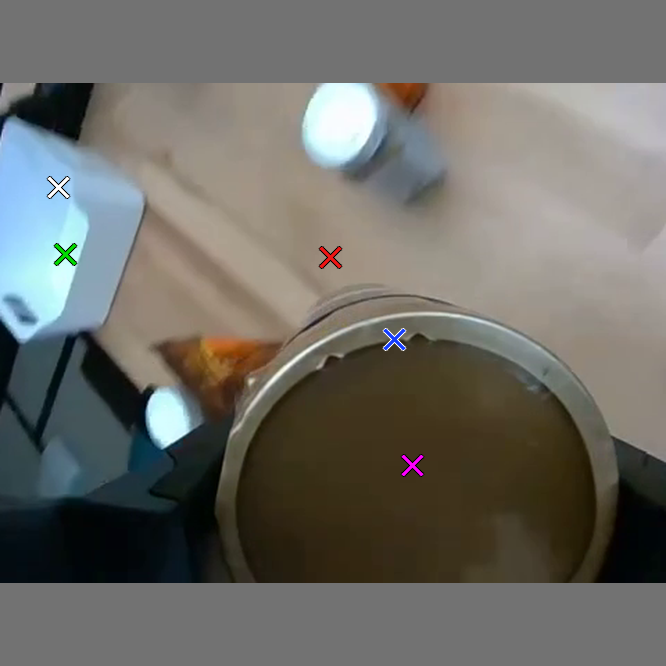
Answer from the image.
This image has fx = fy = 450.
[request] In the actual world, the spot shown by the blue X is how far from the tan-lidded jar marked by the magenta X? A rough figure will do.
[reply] 2 centimetres
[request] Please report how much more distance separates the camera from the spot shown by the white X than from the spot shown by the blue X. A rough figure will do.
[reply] 46 centimetres
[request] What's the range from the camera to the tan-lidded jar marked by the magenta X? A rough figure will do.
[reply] 7 centimetres
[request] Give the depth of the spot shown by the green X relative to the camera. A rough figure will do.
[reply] 57 centimetres
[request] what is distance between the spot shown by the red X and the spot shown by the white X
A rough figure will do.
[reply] 37 centimetres
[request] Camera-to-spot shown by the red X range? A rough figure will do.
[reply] 37 centimetres
